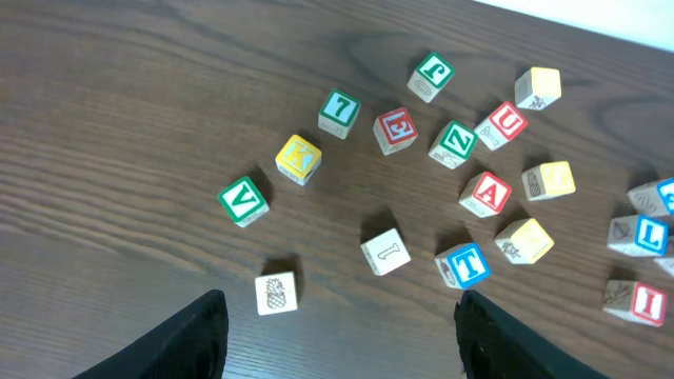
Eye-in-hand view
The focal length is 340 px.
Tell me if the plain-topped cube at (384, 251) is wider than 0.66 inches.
yes
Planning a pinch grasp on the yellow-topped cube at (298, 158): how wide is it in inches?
1.3 inches
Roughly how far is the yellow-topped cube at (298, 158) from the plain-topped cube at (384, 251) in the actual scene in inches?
4.2 inches
